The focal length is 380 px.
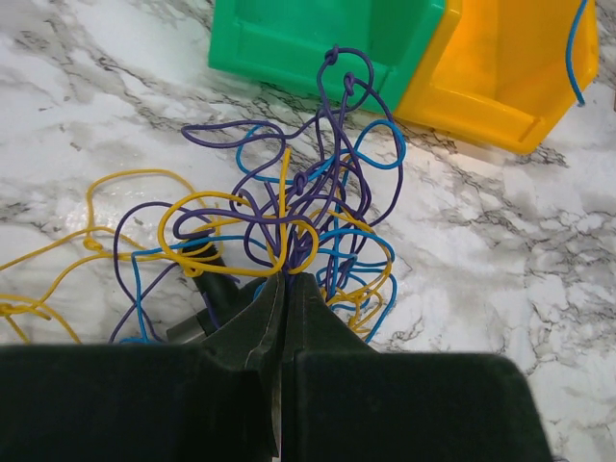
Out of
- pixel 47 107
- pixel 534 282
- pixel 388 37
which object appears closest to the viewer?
pixel 47 107

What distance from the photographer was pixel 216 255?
0.22 m

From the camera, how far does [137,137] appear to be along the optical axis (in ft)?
0.73

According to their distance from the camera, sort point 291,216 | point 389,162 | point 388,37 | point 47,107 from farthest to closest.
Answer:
1. point 389,162
2. point 388,37
3. point 47,107
4. point 291,216

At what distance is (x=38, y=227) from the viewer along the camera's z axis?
201 mm

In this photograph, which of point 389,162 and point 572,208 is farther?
point 572,208

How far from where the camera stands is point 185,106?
9.19 inches

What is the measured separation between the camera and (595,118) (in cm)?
35.6

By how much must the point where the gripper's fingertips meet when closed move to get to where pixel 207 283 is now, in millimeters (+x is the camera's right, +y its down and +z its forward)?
(-51, 8, 60)

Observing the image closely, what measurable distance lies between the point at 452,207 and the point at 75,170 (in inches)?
10.04

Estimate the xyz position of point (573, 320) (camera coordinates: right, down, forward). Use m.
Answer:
(0.223, 0.072, 0.316)

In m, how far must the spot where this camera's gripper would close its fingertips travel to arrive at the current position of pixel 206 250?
0.08

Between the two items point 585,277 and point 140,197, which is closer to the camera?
point 140,197

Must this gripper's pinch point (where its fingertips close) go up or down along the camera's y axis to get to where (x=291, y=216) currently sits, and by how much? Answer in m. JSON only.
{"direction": "up", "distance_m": 0.026}

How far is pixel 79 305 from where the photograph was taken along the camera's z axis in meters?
0.20

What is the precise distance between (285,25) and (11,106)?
174mm

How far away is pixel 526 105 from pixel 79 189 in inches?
12.15

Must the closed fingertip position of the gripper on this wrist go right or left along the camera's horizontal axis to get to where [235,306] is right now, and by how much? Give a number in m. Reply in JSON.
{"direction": "left", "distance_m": 0.035}

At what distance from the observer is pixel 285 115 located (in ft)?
0.83

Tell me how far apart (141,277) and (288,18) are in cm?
19.9

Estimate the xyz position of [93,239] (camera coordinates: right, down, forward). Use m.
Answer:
(-0.121, 0.002, 0.209)

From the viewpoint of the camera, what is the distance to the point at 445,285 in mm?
279

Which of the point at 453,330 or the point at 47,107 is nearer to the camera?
the point at 47,107

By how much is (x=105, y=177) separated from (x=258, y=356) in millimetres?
189

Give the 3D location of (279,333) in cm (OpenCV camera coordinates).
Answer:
(-0.7, 2.3, 8.7)

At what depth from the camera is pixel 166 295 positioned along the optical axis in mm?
217

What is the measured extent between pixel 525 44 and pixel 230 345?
1.086 feet
